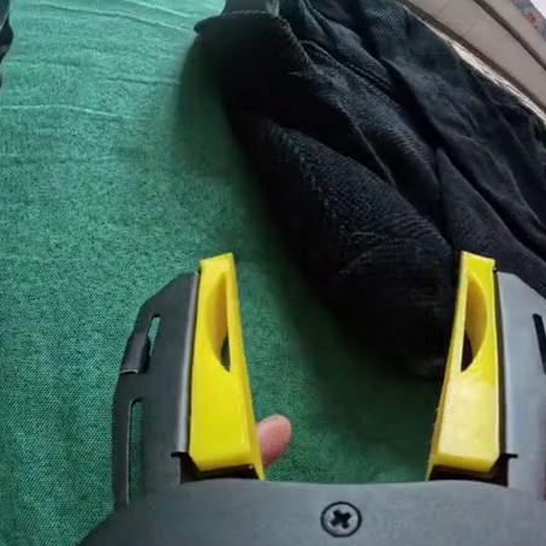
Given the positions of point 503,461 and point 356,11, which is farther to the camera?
point 356,11

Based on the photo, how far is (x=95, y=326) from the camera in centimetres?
14.5

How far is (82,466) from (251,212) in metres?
0.16

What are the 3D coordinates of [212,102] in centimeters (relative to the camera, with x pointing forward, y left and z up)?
(22.8, 4.8, 12.1)

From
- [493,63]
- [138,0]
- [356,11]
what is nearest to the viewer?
[138,0]

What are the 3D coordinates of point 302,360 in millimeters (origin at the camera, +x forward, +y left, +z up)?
(176, -15, -46)

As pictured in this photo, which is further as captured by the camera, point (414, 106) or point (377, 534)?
point (414, 106)

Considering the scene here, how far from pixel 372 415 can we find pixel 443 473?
0.13m

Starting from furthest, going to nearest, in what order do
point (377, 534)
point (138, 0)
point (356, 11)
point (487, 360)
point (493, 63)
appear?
point (493, 63) → point (356, 11) → point (138, 0) → point (487, 360) → point (377, 534)

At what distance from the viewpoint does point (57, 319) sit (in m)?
0.14

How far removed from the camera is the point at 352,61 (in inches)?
10.99

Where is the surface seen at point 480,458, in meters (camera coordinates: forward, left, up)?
(0.054, -0.040, -0.039)

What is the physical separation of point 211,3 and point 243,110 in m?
0.20

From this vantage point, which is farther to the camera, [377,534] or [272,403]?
[272,403]

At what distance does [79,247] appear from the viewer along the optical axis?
156 mm

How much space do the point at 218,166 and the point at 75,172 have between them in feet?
0.28

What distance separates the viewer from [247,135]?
0.673ft

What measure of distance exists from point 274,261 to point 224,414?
127 mm

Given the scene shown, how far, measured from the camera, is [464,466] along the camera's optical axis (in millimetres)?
55

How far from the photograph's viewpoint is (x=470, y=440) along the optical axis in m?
0.06

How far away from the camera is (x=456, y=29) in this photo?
1206 millimetres

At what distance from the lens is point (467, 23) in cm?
116.3

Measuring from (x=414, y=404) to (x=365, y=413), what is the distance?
38mm
